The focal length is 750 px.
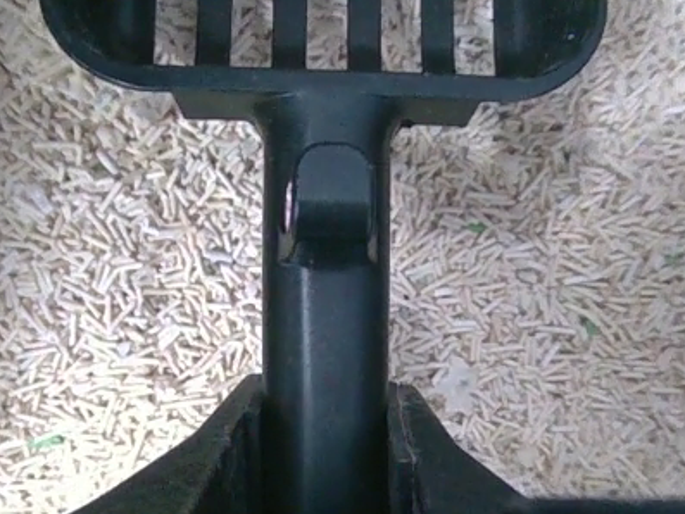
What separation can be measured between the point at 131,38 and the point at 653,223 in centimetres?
12.6

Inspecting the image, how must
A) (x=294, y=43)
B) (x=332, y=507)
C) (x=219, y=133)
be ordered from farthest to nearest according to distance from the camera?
1. (x=219, y=133)
2. (x=294, y=43)
3. (x=332, y=507)

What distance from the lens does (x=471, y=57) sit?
0.164 m

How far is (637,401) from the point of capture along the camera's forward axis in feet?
0.614

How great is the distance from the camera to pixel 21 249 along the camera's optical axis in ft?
0.567

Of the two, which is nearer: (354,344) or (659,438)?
(354,344)

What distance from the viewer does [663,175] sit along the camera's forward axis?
18.0 centimetres

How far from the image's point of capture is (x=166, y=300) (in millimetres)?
178

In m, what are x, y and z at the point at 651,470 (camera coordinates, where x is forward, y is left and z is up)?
(0.189, -0.080, -0.055)

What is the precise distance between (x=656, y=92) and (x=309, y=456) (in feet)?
0.403

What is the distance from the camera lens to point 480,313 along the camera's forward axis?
0.184 meters

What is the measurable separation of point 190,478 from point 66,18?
82 mm

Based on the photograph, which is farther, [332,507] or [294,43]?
[294,43]

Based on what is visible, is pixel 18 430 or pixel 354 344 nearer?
pixel 354 344

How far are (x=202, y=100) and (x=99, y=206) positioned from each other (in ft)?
0.169

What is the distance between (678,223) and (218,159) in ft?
0.366

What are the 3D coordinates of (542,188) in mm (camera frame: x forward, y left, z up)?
(181, -48, 16)

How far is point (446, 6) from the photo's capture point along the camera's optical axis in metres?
0.157

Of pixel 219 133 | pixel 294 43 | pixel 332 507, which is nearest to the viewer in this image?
pixel 332 507

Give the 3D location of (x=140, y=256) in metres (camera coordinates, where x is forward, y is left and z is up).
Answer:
(0.174, 0.046, 0.000)

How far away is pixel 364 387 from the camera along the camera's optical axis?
120 mm

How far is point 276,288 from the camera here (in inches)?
4.86

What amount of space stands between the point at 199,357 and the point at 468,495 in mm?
106
